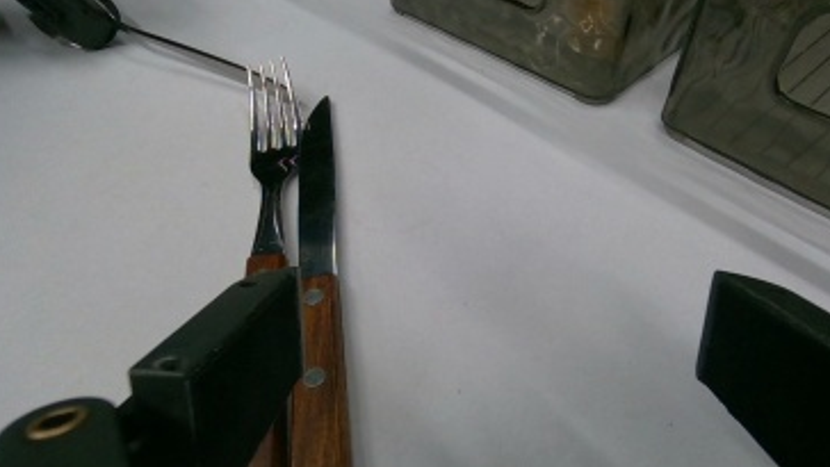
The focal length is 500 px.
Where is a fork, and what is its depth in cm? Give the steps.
Position in the image: (274, 112)
Endpoints: (251, 167), (295, 167)
Size in the image = 295 - 251 = 44 px
True size ≈ 1.9 cm
Depth = focal length * true size / size in the image = 500 * 1.9 / 44 = 21.6 cm
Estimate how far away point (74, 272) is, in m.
0.179
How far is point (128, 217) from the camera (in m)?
0.194
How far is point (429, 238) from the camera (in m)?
0.175
